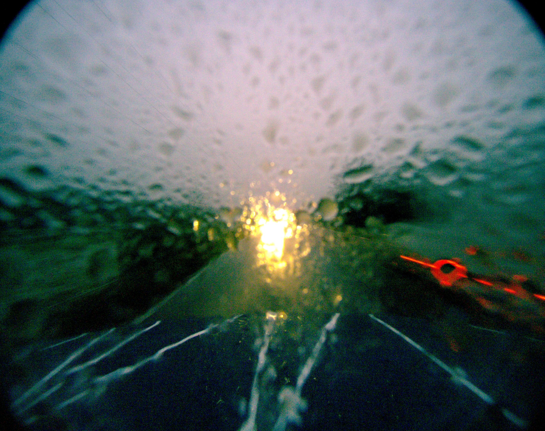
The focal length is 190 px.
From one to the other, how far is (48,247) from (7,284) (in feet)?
81.9

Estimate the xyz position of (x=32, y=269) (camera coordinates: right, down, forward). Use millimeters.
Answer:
(-24048, 5210, 19122)

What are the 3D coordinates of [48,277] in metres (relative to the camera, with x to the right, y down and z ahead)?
(-19.48, 5.16, 16.53)

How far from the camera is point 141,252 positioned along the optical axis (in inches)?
368

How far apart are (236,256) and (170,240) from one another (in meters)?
5.85

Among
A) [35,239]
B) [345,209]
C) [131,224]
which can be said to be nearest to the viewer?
[131,224]

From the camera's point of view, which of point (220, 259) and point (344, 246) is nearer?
point (220, 259)

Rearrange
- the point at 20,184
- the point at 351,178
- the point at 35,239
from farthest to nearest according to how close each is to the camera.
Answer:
1. the point at 20,184
2. the point at 35,239
3. the point at 351,178

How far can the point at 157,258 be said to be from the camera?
32.7ft

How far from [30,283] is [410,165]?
36.5 metres

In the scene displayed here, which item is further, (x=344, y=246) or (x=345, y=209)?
(x=345, y=209)

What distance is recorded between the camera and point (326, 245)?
10.1 m

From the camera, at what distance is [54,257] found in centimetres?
2462

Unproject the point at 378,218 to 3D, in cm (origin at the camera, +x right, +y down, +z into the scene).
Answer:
(1055, 11, 1916)

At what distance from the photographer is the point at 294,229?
21422 millimetres

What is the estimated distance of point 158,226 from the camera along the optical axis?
32.7 ft

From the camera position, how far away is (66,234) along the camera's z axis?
52.7 meters

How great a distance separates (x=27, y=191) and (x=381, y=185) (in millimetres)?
120922

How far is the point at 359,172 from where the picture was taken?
111ft

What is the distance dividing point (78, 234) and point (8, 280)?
165ft

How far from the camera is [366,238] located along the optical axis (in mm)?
12503

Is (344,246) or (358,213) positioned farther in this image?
(358,213)

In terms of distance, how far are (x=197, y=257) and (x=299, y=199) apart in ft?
20.3
